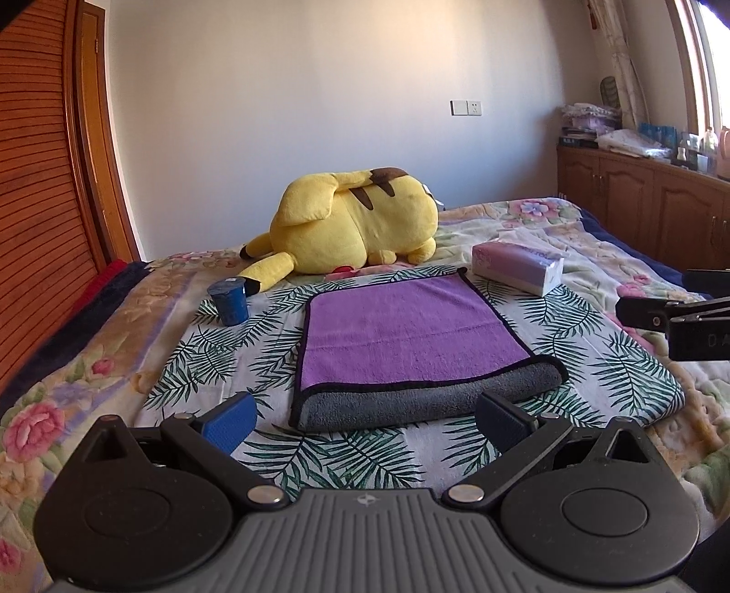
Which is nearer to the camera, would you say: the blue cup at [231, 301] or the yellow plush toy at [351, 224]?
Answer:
blue cup
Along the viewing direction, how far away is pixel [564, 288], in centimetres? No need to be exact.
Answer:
53
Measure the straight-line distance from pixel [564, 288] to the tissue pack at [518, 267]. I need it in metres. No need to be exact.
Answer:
0.10
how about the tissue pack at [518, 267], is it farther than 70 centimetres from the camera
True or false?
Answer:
False
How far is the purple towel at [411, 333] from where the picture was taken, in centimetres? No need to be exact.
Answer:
45
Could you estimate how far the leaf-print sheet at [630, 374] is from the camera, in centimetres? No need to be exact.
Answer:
32
